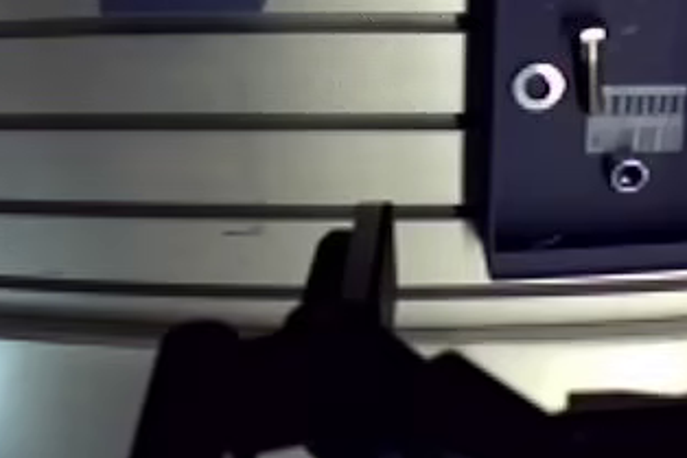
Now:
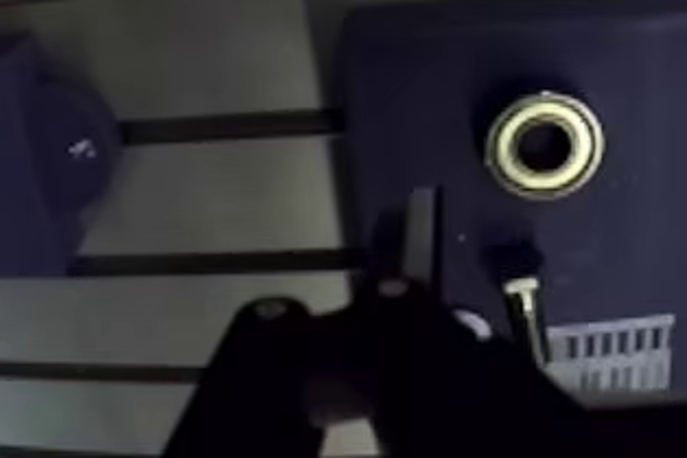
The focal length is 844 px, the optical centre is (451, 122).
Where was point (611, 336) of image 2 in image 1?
[643, 98]
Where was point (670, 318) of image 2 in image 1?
[685, 89]
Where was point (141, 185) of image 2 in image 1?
out of view
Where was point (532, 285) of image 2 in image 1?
[599, 36]
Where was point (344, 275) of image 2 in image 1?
[460, 37]
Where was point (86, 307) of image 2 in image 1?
[253, 60]
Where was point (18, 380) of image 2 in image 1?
[172, 132]
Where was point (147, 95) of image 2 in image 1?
out of view
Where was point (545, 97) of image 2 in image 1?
out of view
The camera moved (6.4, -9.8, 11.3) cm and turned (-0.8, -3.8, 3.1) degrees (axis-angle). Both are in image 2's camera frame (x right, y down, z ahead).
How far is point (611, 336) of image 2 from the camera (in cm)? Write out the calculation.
Same point in image 1: (643, 98)
Lens distortion: too large to triangulate
Depth by eye ~ 28.4 cm
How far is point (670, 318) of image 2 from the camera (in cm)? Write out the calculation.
Same point in image 1: (685, 89)
Lens distortion: too large to triangulate
Depth by eye ~ 28.3 cm
